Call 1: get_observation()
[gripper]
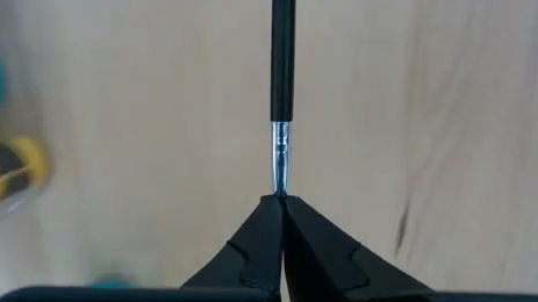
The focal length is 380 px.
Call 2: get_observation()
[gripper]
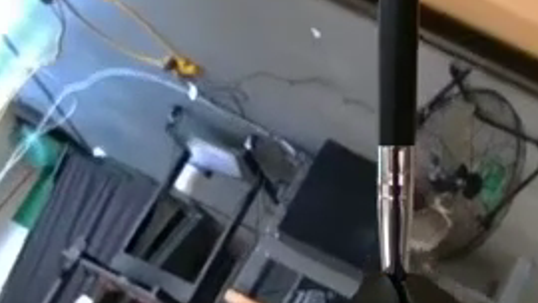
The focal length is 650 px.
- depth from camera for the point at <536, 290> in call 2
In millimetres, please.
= 3232
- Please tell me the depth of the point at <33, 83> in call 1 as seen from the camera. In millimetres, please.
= 224
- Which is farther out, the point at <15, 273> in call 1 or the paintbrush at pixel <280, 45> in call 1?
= point at <15, 273> in call 1
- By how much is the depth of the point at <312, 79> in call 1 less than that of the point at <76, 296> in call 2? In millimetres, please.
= 3120
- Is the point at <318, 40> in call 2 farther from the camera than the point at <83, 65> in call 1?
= yep
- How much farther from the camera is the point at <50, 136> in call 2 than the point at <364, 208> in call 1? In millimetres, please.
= 5031
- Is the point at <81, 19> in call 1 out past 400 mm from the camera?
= nope
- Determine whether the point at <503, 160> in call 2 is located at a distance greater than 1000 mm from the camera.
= yep
